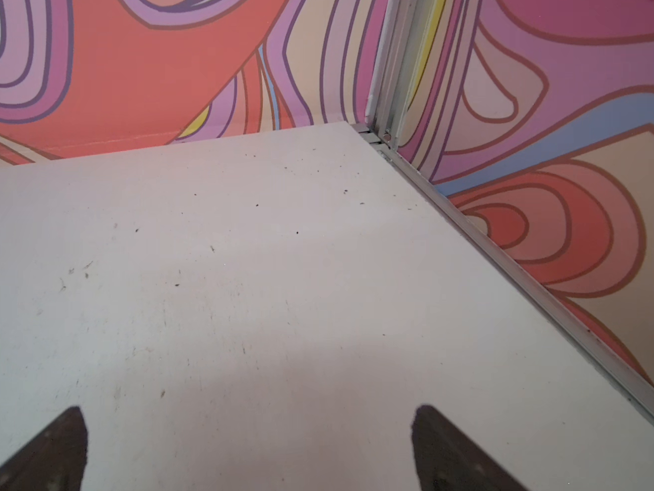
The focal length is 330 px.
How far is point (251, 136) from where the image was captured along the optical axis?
15.91 inches

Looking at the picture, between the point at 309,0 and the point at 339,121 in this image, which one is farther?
the point at 339,121

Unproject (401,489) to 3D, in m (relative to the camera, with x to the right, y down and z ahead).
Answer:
(0.033, 0.107, 0.172)

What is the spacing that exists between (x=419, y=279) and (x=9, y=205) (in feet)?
1.213

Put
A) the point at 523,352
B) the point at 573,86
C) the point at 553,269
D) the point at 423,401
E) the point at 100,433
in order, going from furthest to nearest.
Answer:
the point at 553,269 → the point at 573,86 → the point at 523,352 → the point at 423,401 → the point at 100,433

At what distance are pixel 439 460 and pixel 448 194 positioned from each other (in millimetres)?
355

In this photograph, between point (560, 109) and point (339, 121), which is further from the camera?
point (339, 121)

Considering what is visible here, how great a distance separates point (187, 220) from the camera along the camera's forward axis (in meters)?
0.282

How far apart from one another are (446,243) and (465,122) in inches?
5.50

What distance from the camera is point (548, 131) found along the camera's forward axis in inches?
11.76

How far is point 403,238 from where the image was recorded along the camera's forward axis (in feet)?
0.997

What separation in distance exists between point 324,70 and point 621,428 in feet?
1.306

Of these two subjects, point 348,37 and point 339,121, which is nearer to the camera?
point 348,37

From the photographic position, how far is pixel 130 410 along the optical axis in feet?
0.546

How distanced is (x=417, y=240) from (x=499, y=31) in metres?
0.186

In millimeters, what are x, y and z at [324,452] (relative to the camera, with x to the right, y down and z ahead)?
(-3, 97, 175)

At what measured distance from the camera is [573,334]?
0.902 feet

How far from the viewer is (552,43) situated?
284 mm

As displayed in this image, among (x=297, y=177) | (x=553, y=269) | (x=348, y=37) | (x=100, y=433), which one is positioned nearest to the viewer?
(x=100, y=433)

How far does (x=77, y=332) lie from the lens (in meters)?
0.189

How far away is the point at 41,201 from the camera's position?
0.885 feet

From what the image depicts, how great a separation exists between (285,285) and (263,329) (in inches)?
1.56

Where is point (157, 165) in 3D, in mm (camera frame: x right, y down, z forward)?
(-188, -83, 337)
